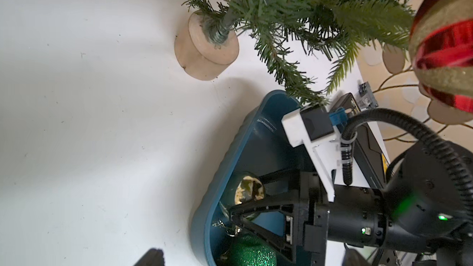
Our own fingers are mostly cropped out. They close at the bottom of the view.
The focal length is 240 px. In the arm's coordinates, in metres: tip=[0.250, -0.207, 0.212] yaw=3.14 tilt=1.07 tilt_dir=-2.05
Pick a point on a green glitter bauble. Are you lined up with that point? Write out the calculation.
Green glitter bauble: at (251, 256)
Going straight down, the gripper lands at: (126, 249)
Gap right in the picture: about 0.116 m
Gap up in the picture: about -0.008 m
Picture right, in the arm's axes = (cos(yaw), sin(yaw)) = (cos(3.14), sin(3.14)) = (-1.000, 0.002)
Picture up, in the arm's axes = (-sin(yaw), cos(yaw)) = (-0.002, -1.000)
Move = gap right * picture right + gap up * picture up = 0.116 * (-1.000, 0.002) + (-0.008) * (-0.002, -1.000) = (-0.116, 0.008) m
Goal = tip + move = (0.250, -0.207) + (-0.116, 0.008) = (0.134, -0.199) m
Length of the move = sqrt((-0.116)^2 + 0.008^2) = 0.116 m
Lined up (within 0.02 m)? 0.116 >= 0.02, so no
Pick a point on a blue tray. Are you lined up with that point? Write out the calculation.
Blue tray: at (260, 152)
Going straight down, the gripper lands at: (126, 249)
Gap right in the picture: about 0.167 m
Gap up in the picture: about 0.125 m
Picture right, in the arm's axes = (cos(yaw), sin(yaw)) = (cos(3.14), sin(3.14)) = (-1.000, 0.002)
Picture up, in the arm's axes = (-sin(yaw), cos(yaw)) = (-0.002, -1.000)
Move = gap right * picture right + gap up * picture up = 0.167 * (-1.000, 0.002) + 0.125 * (-0.002, -1.000) = (-0.167, -0.125) m
Goal = tip + move = (0.250, -0.207) + (-0.167, -0.125) = (0.083, -0.332) m
Length of the move = sqrt((-0.167)^2 + (-0.125)^2) = 0.209 m
Lined up (within 0.02 m)? 0.209 >= 0.02, so no
